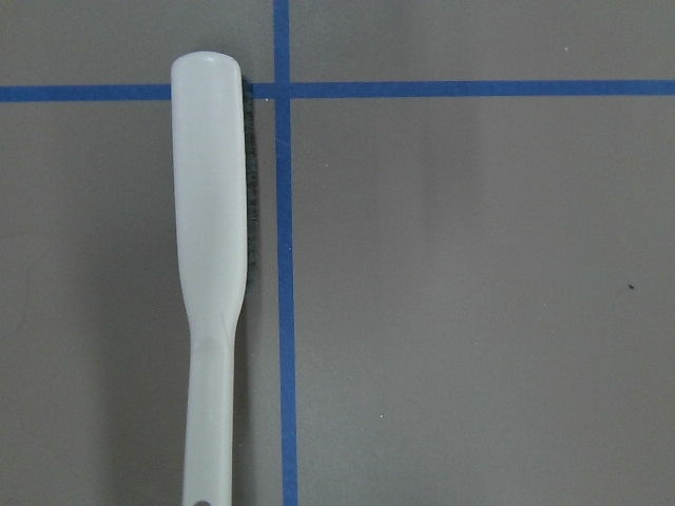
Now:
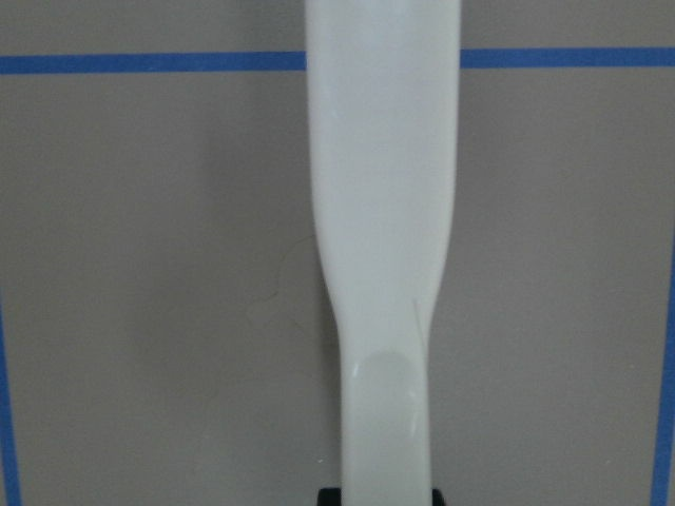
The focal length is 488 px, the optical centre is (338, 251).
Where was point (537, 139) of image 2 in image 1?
[154, 160]
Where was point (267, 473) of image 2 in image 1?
out of view
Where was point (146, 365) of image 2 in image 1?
out of view
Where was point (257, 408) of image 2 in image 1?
out of view
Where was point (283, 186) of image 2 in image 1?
out of view
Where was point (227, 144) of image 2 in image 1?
out of view
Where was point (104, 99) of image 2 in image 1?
out of view
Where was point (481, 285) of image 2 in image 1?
[117, 286]
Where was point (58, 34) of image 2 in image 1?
out of view
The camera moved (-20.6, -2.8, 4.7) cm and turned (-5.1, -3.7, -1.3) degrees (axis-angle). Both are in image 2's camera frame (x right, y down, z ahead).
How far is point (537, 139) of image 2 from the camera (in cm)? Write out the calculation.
In image 1: (154, 160)
Lens distortion: small
With the camera's turn undone = (154, 160) rotated by (5.1, 3.7, 1.3) degrees = (188, 113)
Shift in x = 188 - 537 = -349 px
Pixels from centre = 188 - 338 = -150 px
Depth = (focal length * move right - pixels from centre * move ahead) / shift = (488 * (-20.6) - (-150) * 4.7) / (-349) = (-10052.8 - (-705)) / (-349) = -9347.8 / (-349) = 26.8 cm
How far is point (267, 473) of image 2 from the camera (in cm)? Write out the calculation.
In image 1: out of view, so can't triangulate
Depth: about 30.1 cm
